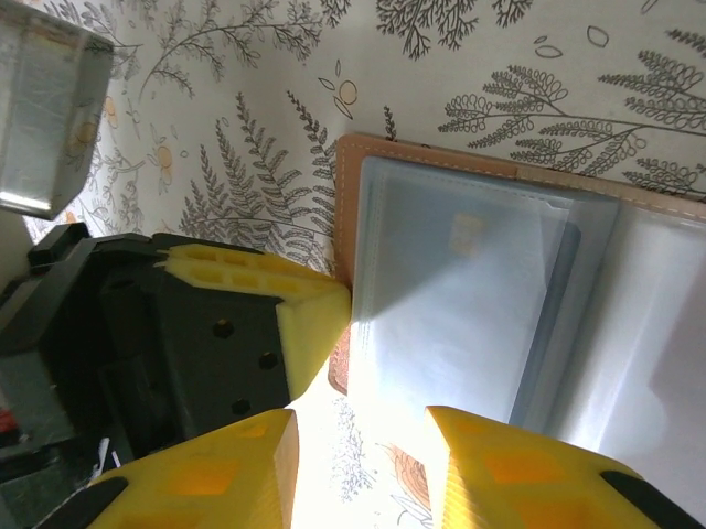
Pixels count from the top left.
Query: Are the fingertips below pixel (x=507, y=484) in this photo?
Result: no
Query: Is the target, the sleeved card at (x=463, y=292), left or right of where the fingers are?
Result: right
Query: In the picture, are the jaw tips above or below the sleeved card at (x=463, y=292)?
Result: below
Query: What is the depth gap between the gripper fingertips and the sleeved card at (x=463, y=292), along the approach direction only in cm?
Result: about 3.3 centimetres
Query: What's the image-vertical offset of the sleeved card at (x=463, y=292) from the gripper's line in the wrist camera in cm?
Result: 1.5 centimetres up
